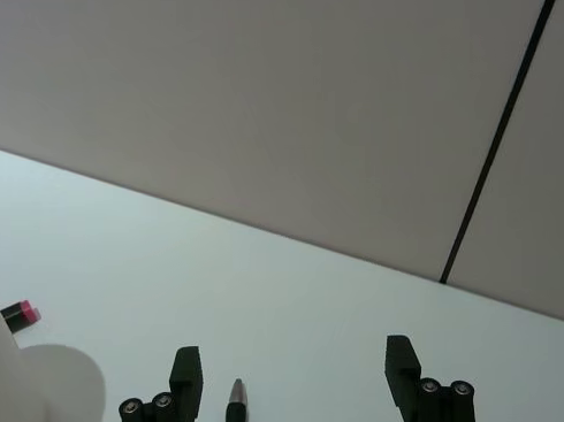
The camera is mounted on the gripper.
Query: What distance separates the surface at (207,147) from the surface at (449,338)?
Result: roughly 0.222 m
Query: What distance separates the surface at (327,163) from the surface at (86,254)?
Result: roughly 0.207 m
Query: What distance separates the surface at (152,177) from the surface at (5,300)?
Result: roughly 0.151 m
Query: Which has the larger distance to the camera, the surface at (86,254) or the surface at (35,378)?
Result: the surface at (86,254)
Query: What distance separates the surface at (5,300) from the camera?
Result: roughly 0.336 m
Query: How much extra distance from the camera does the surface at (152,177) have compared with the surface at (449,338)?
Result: roughly 0.100 m
